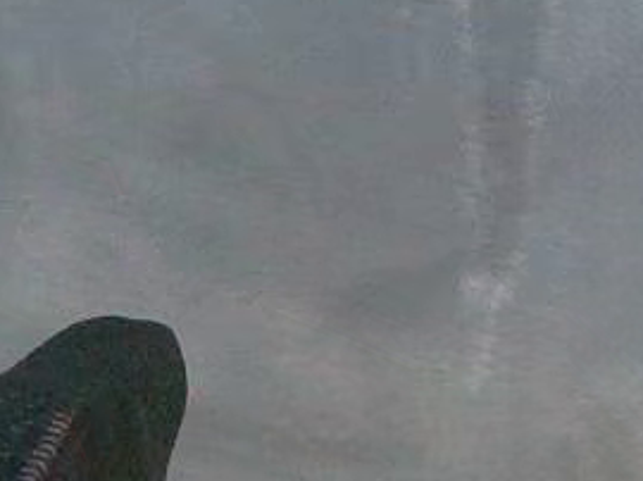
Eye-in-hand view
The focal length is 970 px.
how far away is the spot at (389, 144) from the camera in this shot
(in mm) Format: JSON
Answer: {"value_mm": 392}
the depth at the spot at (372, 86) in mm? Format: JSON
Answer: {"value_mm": 378}
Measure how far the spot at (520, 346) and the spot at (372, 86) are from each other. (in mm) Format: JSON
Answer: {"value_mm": 150}
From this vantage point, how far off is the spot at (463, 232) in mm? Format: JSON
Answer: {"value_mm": 414}
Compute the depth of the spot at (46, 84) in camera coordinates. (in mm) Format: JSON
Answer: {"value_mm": 396}
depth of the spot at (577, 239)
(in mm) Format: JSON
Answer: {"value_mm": 409}
